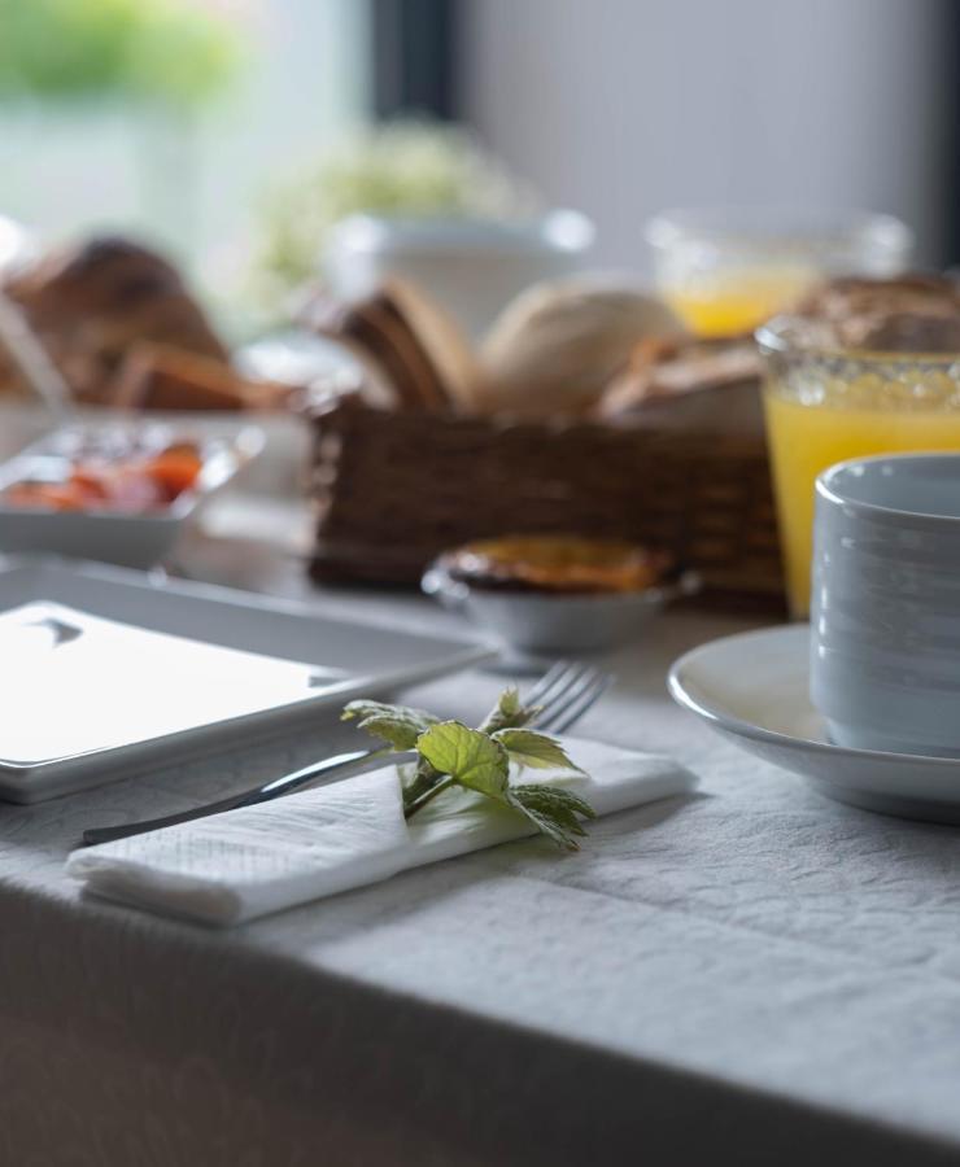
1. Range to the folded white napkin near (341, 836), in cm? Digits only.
78.1
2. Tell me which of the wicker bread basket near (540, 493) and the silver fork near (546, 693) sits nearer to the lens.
silver fork
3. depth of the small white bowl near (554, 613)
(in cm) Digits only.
101.3
